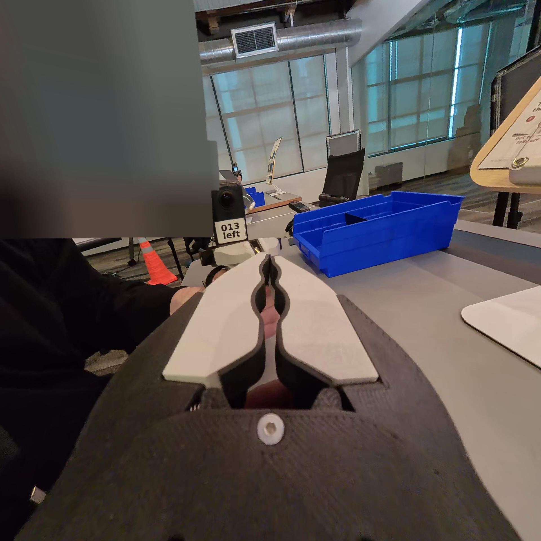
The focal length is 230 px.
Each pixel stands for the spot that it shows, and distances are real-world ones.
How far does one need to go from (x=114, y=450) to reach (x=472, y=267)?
1.687ft

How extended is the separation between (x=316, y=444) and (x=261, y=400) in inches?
8.11

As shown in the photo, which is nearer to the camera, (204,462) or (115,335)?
(204,462)

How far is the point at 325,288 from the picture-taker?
10.0cm

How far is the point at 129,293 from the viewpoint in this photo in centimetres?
37.3

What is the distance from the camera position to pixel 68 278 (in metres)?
0.327

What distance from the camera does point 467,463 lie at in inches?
1.91

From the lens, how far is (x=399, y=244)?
44.8 centimetres

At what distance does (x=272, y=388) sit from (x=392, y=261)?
368 mm

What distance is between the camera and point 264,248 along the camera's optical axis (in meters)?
0.174

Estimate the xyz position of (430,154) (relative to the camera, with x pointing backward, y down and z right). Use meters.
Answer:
(-4.883, -2.489, 3.446)

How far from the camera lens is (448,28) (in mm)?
4168

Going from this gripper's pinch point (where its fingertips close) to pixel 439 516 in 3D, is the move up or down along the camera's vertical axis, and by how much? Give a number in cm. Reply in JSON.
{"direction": "down", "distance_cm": 5.0}

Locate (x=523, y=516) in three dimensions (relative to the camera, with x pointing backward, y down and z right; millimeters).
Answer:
(-137, 149, 153)

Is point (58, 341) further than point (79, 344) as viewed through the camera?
No

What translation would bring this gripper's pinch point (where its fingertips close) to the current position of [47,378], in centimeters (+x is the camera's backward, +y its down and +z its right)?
(-9.6, 12.2, -23.8)

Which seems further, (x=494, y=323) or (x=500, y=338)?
(x=494, y=323)

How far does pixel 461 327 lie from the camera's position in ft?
0.907

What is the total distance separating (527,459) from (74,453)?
0.872 ft

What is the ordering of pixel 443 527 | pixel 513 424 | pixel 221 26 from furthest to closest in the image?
pixel 221 26 > pixel 513 424 > pixel 443 527

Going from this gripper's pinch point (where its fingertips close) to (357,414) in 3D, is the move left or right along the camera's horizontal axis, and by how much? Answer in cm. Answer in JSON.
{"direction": "right", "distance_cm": 2.0}

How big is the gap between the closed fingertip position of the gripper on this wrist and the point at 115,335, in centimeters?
34.4

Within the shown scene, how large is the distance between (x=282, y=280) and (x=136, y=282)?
1.238 ft

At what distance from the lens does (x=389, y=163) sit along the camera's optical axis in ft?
16.001

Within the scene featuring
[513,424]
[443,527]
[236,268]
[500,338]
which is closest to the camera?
[443,527]

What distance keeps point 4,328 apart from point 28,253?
111 mm

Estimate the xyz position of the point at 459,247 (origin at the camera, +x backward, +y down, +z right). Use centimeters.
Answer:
(-46.8, -4.8, 39.0)
